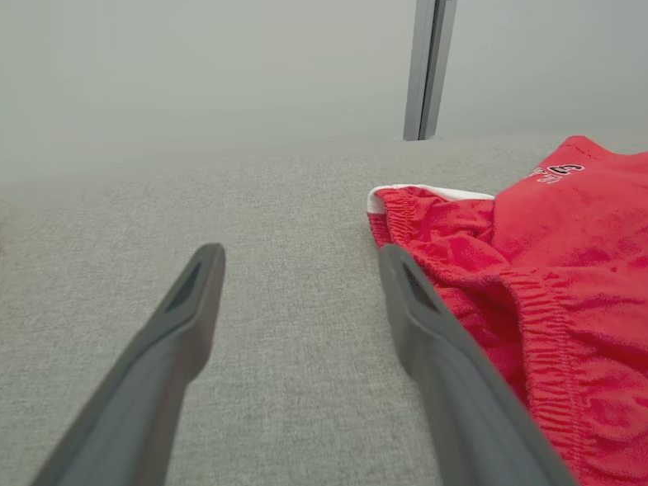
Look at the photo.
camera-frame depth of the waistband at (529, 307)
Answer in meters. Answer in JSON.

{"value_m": 0.158}

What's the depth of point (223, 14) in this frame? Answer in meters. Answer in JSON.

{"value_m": 0.591}

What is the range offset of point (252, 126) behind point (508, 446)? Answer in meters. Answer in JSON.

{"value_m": 0.639}

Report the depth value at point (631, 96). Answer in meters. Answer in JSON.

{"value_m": 0.740}

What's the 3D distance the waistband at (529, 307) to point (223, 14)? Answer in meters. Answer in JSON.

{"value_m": 0.615}

